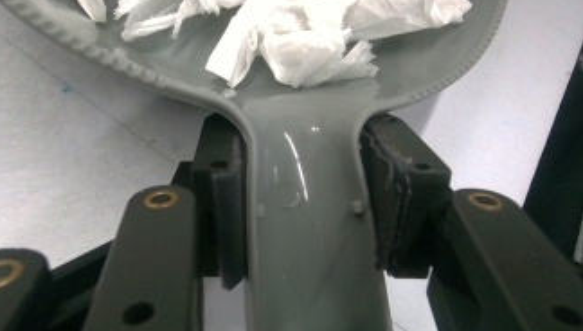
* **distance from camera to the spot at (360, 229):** 3.6 inches
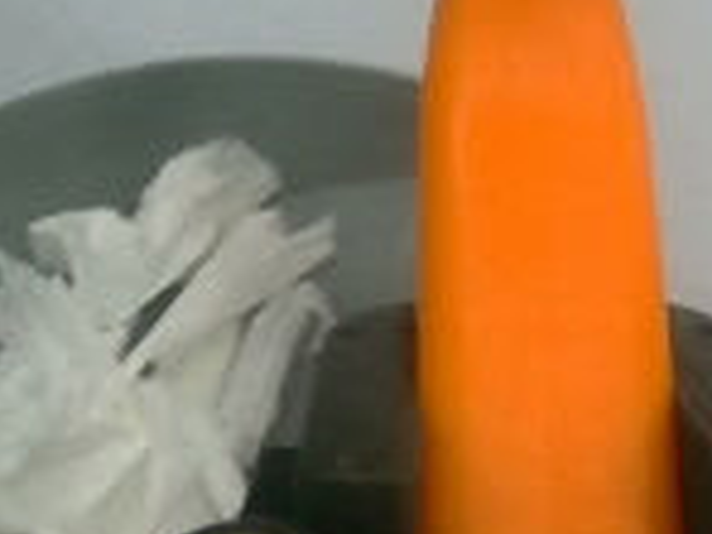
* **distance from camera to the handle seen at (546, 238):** 3.7 inches
